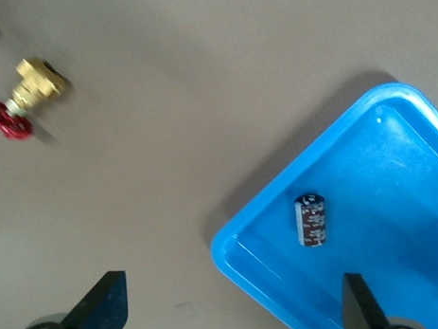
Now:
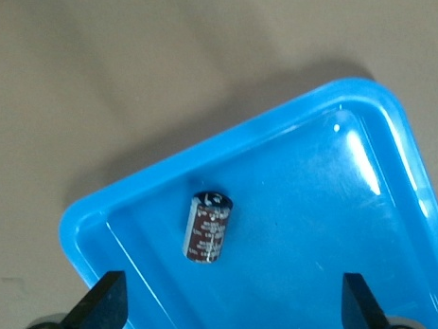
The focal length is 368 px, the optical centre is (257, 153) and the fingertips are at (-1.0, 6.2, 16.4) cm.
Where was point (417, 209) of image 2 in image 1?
out of view
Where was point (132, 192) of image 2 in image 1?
[254, 214]
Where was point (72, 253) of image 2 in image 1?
[225, 269]
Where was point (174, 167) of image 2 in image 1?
[277, 187]
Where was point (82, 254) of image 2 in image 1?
[232, 267]
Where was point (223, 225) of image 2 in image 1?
[322, 214]
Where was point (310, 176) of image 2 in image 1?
[371, 160]
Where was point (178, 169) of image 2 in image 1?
[278, 188]
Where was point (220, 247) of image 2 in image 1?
[326, 231]
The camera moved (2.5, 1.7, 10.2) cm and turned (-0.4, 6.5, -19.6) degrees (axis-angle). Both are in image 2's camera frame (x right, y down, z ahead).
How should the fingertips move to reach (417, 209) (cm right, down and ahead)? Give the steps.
Match in image 1: out of view, so can't triangulate
Depth by eye: about 24.8 cm
Right of the camera = (x - centre x) * depth / focal length = (417 - 257) * 24.8 / 368 = 10.8 cm
Down from the camera = (y - centre y) * depth / focal length = (209 - 153) * 24.8 / 368 = 3.8 cm
Offset = (right, down, depth) - fingertips = (10.8, 3.8, 24.8) - (-1.0, 6.2, 16.4) = (11.8, -2.4, 8.4) cm
Would the fingertips close on that exact spot? no
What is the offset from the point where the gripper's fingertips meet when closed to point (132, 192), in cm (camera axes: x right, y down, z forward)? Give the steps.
Match in image 1: (254, 214)
Lens distortion: small
Corrected for the turn = (254, 214) rotated by (0.4, -6.5, 19.6) degrees = (193, 200)
Shift in x = 193 - 132 = 61 px
Pixels from centre = 193 - 257 = -64 px
Depth = (focal length * move right - pixels from centre * move ahead) / shift = (368 * 2.5 - (-64) * 10.2) / 61 = (920 - (-652.8)) / 61 = 1572.8 / 61 = 25.8 cm
Right of the camera = (x - centre x) * depth / focal length = (132 - 257) * 25.8 / 368 = -8.8 cm
Down from the camera = (y - centre y) * depth / focal length = (192 - 153) * 25.8 / 368 = 2.7 cm
Offset = (right, down, depth) - fingertips = (-8.8, 2.7, 25.8) - (-1.0, 6.2, 16.4) = (-7.8, -3.5, 9.4) cm
Would the fingertips close on that exact spot? no
